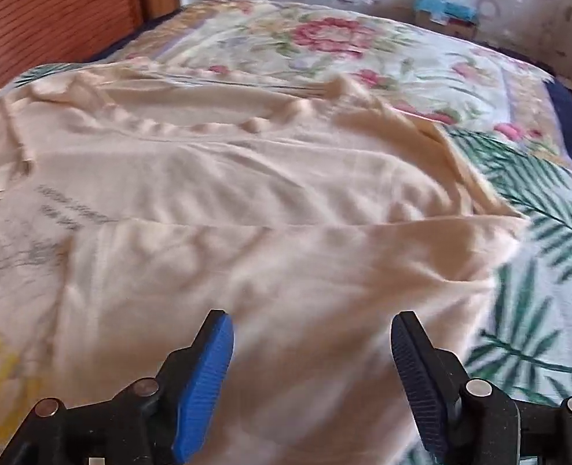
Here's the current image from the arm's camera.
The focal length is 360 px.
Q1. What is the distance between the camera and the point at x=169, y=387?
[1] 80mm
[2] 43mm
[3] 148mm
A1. 1

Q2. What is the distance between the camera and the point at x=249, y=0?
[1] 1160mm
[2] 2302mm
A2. 1

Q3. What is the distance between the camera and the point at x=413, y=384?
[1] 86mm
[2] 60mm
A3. 1

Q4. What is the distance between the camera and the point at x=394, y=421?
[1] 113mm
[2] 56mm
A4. 1

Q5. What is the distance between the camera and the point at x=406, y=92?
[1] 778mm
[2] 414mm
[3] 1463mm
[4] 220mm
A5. 1

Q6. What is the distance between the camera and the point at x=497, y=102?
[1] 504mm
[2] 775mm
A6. 2

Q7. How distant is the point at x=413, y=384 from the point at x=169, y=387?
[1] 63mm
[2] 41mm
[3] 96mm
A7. 1

